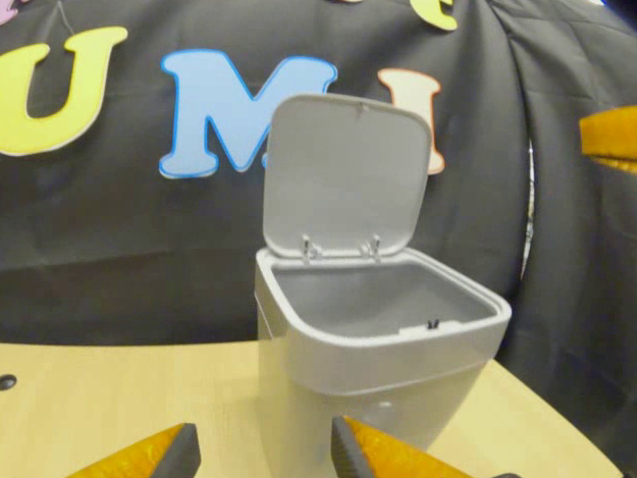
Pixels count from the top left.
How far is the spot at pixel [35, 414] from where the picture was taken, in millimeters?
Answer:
303 millimeters, roughly.
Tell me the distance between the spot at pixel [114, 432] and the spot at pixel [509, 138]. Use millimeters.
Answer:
About 1216 millimeters, straight-line.
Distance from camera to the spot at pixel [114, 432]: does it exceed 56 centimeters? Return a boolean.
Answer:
False
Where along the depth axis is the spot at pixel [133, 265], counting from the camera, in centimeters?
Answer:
62.0 centimeters.
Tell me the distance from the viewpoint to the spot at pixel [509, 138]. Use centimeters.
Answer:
Around 83.2 centimeters.
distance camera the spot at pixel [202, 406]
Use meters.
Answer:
About 0.425 meters.
